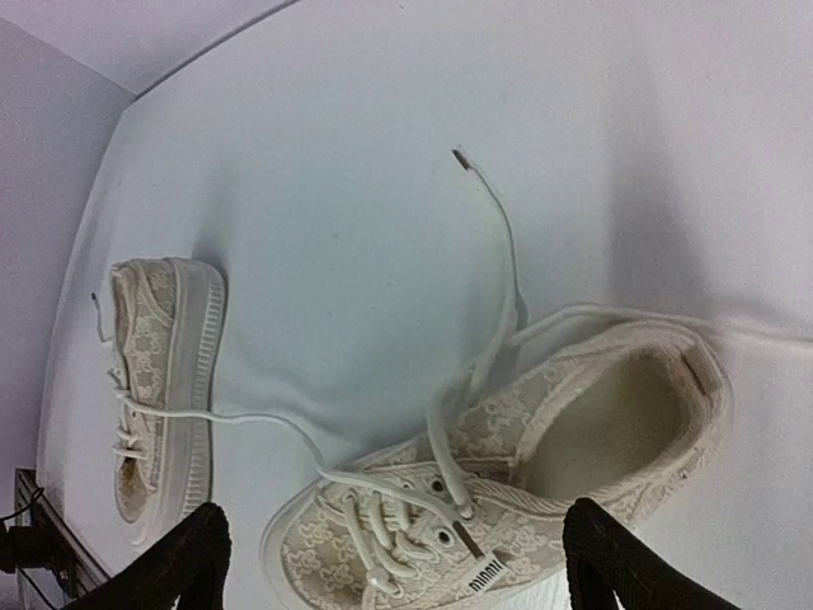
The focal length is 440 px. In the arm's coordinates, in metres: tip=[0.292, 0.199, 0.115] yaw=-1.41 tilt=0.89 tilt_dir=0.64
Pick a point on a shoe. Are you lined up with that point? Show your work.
Shoe: pixel (445, 520)
Where the gripper would land if lowered vertically: (479, 495)
Error right in the image: about -0.014 m
Error up in the image: about -0.010 m
Image right, in the arm's axes = (cos(yaw), sin(yaw)) = (cos(-1.41), sin(-1.41)) = (0.160, -0.987)
Image up, in the arm's axes = (-sin(yaw), cos(yaw)) = (0.987, 0.160)
Move = error right * image right + error up * image up = -0.014 * (0.160, -0.987) + (-0.010) * (0.987, 0.160) = (-0.012, 0.012) m
Goal = tip + move = (0.292, 0.199) + (-0.012, 0.012) = (0.280, 0.211) m
Length of the move = sqrt((-0.012)^2 + 0.012^2) = 0.017 m
Lined up (within 0.02 m)? 0.017 < 0.02, so yes
